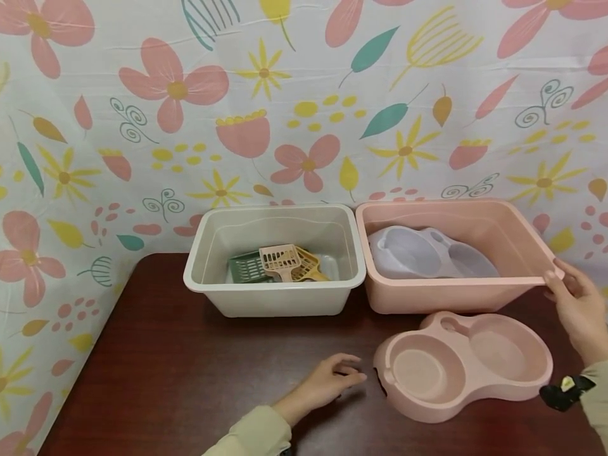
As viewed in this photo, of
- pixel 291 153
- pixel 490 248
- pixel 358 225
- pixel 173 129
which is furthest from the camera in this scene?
pixel 490 248

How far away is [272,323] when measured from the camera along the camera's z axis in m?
0.66

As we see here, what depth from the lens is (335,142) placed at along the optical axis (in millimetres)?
523

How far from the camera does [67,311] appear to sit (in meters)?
0.51

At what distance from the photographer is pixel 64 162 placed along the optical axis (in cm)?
52.2

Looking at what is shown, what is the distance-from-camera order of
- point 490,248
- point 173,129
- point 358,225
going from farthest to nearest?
point 490,248, point 358,225, point 173,129

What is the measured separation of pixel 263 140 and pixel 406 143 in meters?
0.25

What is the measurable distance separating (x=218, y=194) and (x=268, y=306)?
274 mm

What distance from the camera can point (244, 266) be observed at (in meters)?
0.75

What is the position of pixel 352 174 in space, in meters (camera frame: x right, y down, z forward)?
(0.094, -0.115, 0.590)

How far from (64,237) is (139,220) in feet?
0.61

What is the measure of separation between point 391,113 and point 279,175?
0.767 ft

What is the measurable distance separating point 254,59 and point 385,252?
40.8cm

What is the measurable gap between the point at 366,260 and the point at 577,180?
0.43 meters

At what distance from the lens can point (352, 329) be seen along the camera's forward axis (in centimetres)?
63.3

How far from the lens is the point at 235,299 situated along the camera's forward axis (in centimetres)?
58.0

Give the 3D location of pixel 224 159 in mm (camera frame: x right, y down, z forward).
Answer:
(-144, -138, 541)

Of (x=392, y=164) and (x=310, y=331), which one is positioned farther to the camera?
(x=310, y=331)

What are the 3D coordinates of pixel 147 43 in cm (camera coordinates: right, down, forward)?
(-19.9, -26.0, 37.5)

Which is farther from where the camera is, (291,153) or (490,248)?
(490,248)

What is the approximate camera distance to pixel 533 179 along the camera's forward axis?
0.59 meters

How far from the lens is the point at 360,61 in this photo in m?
0.41

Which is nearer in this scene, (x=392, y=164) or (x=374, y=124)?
(x=374, y=124)
